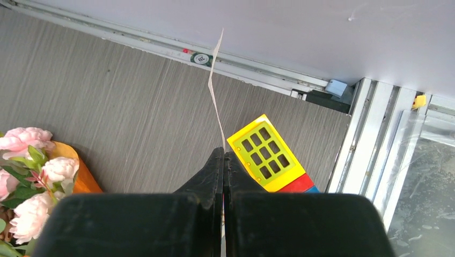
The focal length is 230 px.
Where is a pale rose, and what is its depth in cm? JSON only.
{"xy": [60, 168], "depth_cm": 33.9}
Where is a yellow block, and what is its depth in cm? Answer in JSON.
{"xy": [266, 156], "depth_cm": 31.4}
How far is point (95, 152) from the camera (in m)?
0.392
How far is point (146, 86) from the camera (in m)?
0.384
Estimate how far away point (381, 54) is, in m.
0.257
